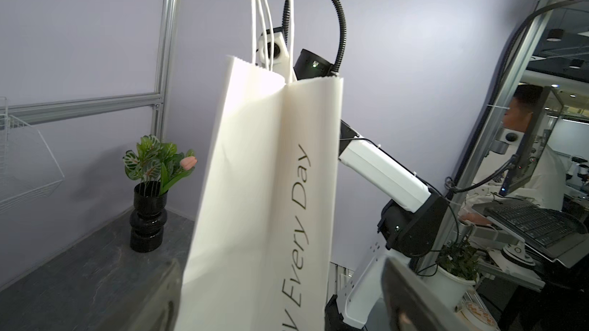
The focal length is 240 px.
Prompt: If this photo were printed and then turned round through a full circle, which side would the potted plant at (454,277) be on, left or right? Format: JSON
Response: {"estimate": "right"}

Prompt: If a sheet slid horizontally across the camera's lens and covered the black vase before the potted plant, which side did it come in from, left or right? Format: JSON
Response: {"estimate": "left"}

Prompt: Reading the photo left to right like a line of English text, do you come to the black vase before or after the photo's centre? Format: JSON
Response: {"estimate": "before"}

